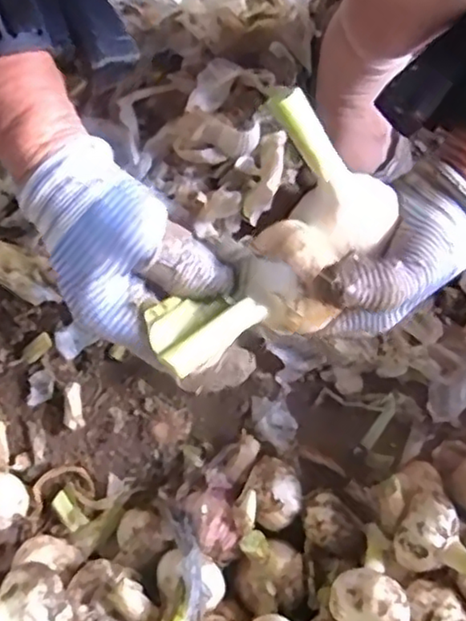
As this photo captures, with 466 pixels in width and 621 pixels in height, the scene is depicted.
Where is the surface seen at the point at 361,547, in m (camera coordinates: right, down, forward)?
(0.094, 0.175, 0.461)

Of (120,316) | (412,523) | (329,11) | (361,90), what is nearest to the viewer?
(120,316)

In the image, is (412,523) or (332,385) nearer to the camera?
(412,523)

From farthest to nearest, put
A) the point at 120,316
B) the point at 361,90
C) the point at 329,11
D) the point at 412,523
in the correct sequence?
the point at 329,11
the point at 361,90
the point at 412,523
the point at 120,316

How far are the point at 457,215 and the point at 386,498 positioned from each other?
7.72 inches

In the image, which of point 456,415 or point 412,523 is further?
point 456,415

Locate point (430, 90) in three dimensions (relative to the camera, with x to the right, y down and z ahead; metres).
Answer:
(0.106, -0.118, 0.348)

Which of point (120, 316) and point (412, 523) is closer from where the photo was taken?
point (120, 316)

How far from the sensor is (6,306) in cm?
53.2

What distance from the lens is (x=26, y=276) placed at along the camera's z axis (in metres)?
0.519

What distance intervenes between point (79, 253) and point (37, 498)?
266 mm

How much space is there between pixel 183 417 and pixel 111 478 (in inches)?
2.88

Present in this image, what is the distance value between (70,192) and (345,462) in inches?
12.10

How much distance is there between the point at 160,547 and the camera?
1.502 feet

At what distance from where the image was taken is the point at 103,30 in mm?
341

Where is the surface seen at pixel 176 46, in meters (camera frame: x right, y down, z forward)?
(-0.043, -0.204, 0.504)

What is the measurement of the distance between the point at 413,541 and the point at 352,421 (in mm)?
117

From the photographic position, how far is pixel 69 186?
1.002 feet

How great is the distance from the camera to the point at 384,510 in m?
0.432

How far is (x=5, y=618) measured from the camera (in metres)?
0.386

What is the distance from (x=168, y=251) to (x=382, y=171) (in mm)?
263

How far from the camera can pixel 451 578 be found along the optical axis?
0.415 metres

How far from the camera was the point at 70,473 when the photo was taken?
501mm
